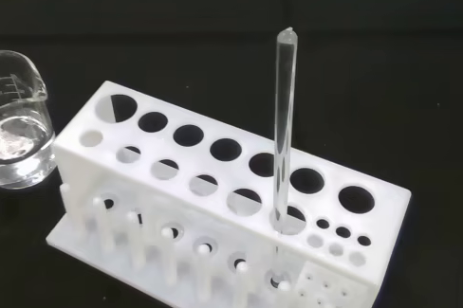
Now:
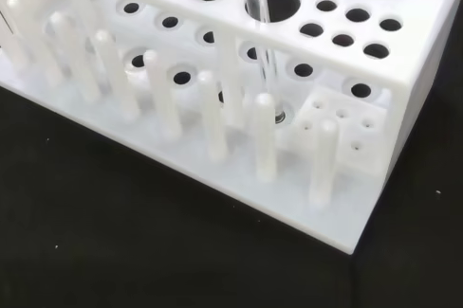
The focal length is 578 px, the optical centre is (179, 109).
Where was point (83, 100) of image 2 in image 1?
[132, 266]
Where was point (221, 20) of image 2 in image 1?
[256, 231]
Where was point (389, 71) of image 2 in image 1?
[367, 276]
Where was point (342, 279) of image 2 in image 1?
out of view
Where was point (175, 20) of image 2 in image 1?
hidden
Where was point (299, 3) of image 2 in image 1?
[304, 220]
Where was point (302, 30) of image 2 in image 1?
[308, 241]
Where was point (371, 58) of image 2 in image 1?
[355, 265]
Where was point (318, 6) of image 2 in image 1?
[317, 223]
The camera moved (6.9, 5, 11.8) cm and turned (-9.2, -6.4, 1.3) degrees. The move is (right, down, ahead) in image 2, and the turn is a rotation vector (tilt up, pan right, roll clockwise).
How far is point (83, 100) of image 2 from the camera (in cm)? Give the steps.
Same point in image 1: (132, 266)
Lens distortion: small
Corrected for the turn = (132, 266) rotated by (9.2, 6.4, -1.3) degrees = (200, 170)
Shift in x = 200 - 83 = 117 px
Pixels from centre = 200 - 179 = 21 px
Depth = (focal length · move right - pixels from centre · move ahead) / shift = (578 · 6.9 - 21 · 11.8) / 117 = (3988.2 - 247.8) / 117 = 3740.4 / 117 = 32.0 cm
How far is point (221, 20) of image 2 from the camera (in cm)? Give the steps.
Same point in image 1: (256, 231)
Lens distortion: small
Corrected for the turn = (256, 231) rotated by (9.2, 6.4, -1.3) degrees = (323, 135)
Shift in y = 135 - 20 = 115 px
Pixels from centre = 135 - 109 = 26 px
Depth = (focal length · move down - pixels from centre · move ahead) / shift = (578 · 5 - 26 · 11.8) / 115 = (2890 - 306.8) / 115 = 2583.2 / 115 = 22.5 cm
